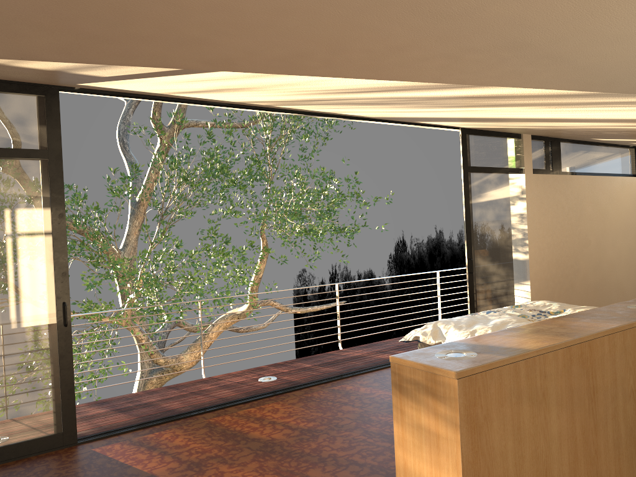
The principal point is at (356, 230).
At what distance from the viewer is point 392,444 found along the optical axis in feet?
11.7

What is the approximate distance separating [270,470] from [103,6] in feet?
8.52

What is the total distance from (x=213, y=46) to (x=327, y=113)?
8.77 ft

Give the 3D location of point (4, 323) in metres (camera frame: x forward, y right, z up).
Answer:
(3.58, -2.30, -0.61)

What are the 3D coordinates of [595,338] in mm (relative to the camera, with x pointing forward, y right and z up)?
(2070, 903, -409)

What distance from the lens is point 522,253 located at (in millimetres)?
6806

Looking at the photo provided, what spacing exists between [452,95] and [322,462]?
92.8 inches

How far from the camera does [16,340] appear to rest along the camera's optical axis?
3.62 m

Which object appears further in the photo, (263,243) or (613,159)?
(263,243)

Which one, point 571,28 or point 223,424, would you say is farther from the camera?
point 223,424

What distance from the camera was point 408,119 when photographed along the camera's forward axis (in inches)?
211

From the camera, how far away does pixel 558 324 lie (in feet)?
7.45

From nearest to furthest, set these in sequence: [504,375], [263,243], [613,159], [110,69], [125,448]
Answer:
1. [504,375]
2. [110,69]
3. [125,448]
4. [613,159]
5. [263,243]

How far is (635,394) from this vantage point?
223 centimetres

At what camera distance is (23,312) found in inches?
143

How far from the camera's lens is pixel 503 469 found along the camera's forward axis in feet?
5.69

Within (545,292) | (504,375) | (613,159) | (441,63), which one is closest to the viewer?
(504,375)

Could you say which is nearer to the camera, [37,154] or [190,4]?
[190,4]

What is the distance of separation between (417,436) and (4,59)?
2643 millimetres

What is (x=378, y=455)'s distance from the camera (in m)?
3.39

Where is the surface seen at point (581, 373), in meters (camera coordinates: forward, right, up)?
(2.01, 0.82, -0.52)

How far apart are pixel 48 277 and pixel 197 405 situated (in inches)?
62.6

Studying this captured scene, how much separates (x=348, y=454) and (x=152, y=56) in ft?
8.33
